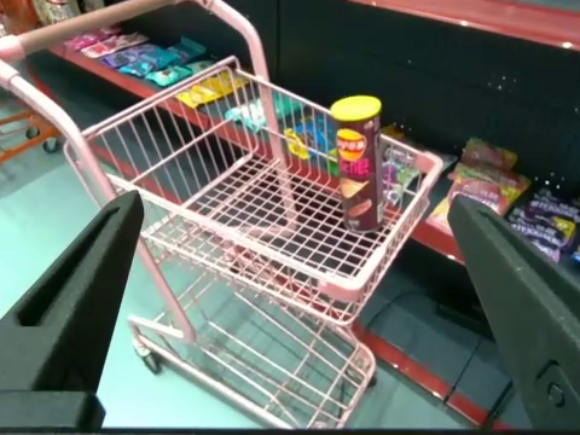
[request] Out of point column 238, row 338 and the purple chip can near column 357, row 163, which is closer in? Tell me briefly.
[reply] The purple chip can near column 357, row 163 is in front.
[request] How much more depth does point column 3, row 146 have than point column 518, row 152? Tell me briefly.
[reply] 41.0 inches.
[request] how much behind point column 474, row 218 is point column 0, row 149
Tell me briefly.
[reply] 71.0 inches behind.
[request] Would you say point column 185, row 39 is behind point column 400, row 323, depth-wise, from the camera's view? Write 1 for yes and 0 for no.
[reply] 1
